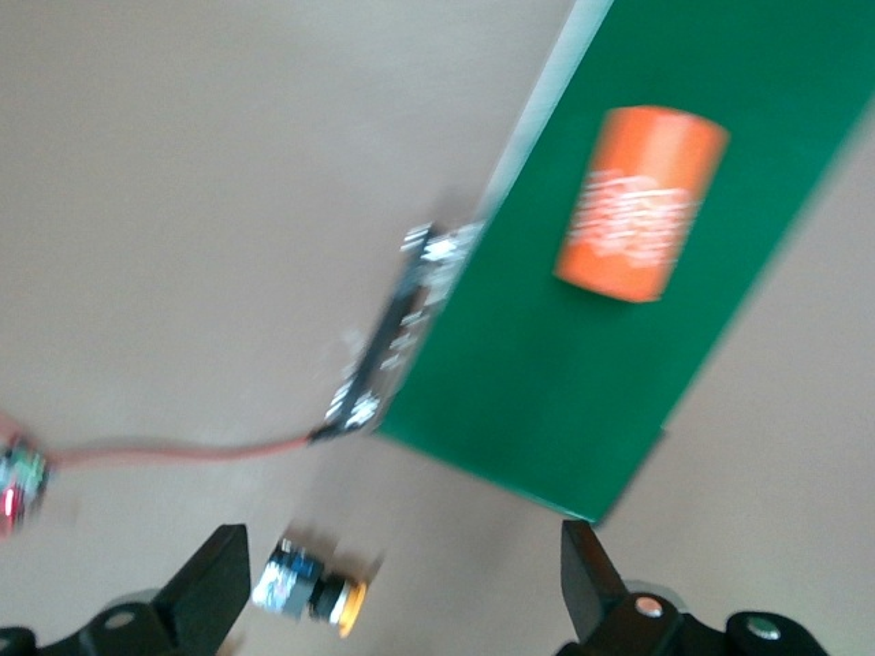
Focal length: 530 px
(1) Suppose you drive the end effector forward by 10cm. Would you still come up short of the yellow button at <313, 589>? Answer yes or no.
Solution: yes
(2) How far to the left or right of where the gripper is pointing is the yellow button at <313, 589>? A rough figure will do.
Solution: left 0.08m
